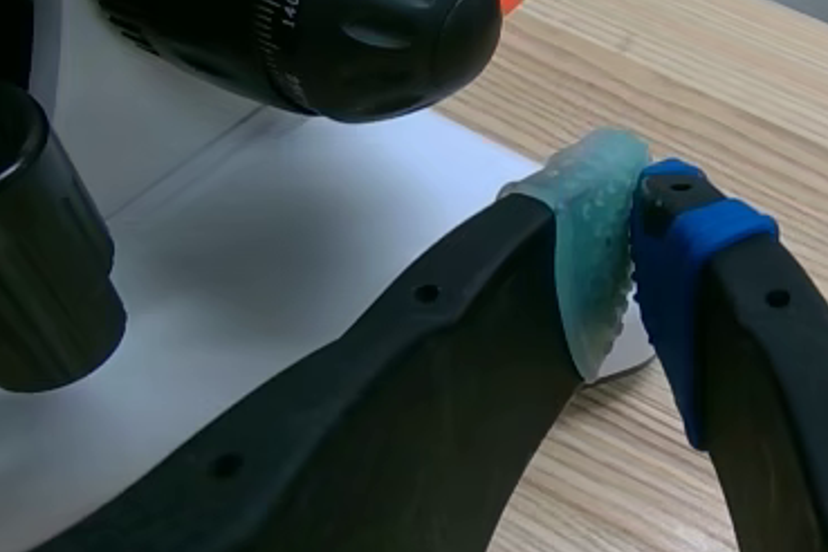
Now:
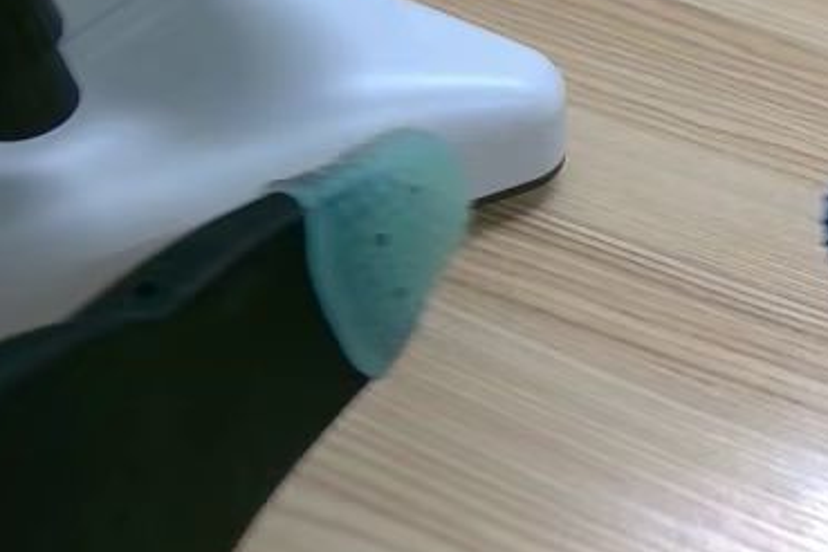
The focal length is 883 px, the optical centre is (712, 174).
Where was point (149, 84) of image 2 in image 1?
[208, 260]
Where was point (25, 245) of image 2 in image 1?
[42, 476]
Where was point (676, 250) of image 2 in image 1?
hidden
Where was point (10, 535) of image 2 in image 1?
on the gripper
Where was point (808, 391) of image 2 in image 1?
out of view
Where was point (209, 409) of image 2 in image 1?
on the gripper
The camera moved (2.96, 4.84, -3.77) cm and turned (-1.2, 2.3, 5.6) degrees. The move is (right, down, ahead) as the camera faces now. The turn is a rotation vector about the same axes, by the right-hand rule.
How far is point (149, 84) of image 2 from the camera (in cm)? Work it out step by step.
In image 1: (208, 260)
Lens distortion: too large to triangulate
Depth by eye ≈ 22.1 cm
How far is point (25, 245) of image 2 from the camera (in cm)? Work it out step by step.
In image 1: (42, 476)
Lens distortion: too large to triangulate
Depth by eye ≈ 19.4 cm
